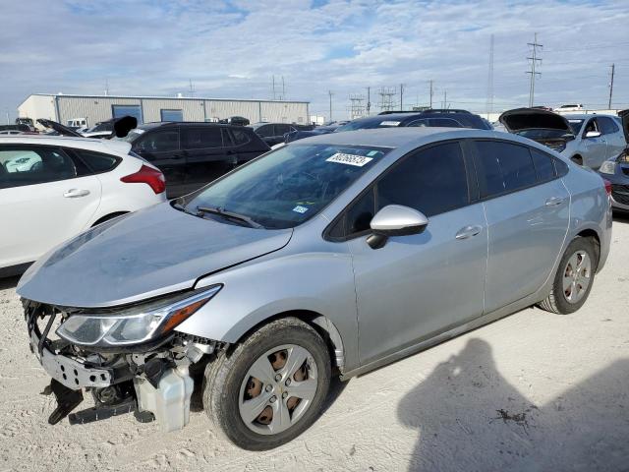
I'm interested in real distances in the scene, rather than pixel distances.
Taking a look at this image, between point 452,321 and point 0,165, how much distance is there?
4333mm

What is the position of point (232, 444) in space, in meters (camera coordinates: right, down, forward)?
(-0.43, 1.10, 2.71)

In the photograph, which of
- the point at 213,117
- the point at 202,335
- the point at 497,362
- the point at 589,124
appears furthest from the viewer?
the point at 213,117

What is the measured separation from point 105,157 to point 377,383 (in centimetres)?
382

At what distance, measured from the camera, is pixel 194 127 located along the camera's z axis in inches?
364

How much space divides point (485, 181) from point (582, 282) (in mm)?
1563

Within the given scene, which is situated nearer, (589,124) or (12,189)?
(12,189)

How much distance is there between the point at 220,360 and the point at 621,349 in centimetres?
303

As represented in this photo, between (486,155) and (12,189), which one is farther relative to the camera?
(12,189)

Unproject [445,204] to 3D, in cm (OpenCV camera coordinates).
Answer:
(85, -21, 333)

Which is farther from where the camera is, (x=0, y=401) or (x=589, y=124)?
(x=589, y=124)

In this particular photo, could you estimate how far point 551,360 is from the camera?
3.64 m

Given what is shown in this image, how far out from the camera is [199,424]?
292 centimetres

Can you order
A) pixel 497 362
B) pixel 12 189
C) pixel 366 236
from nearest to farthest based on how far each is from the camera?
pixel 366 236 → pixel 497 362 → pixel 12 189

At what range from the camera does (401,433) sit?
9.36ft

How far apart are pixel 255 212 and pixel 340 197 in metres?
0.57

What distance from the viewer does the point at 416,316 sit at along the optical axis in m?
3.13

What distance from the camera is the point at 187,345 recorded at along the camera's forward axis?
8.00ft

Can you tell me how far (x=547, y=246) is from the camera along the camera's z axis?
3896 millimetres

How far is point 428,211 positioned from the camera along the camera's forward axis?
10.6 ft

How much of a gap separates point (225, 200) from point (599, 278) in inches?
162

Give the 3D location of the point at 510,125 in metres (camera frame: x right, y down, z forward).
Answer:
(4.51, -2.55, 11.87)

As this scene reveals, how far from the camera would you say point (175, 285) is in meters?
2.36
